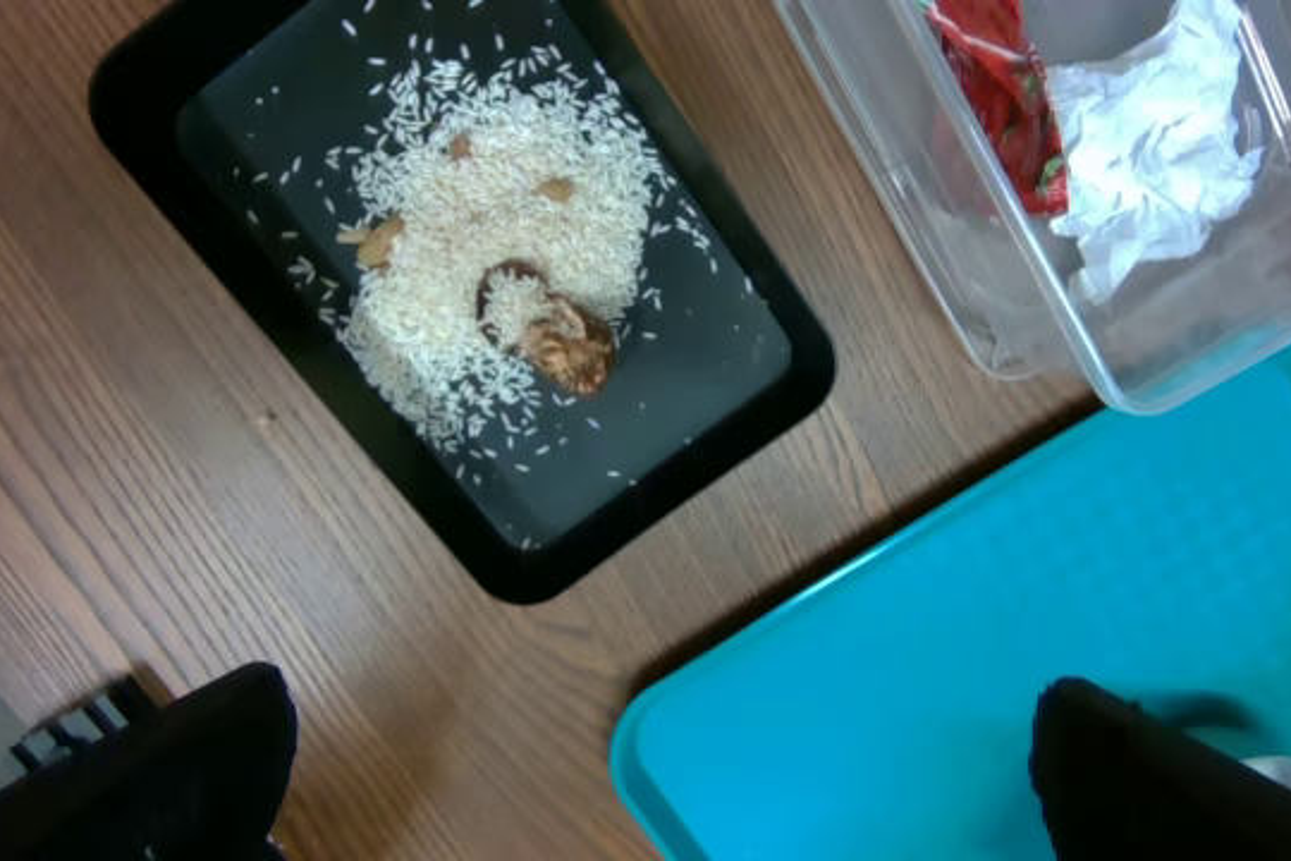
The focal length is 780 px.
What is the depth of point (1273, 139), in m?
0.35
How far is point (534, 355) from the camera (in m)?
0.34
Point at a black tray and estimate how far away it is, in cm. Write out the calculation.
Pixel: (230, 92)
Edges: (297, 370), (649, 72)
Apparent size = √((649 - 297)² + (370 - 72)²) = 461 px
Physical size ≈ 20.0 cm
Distance = focal length · physical size / apparent size = 780 · 20.0 / 461 = 33.8 cm
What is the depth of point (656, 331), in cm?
35.8
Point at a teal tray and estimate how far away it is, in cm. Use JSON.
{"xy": [1177, 560], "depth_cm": 40.6}
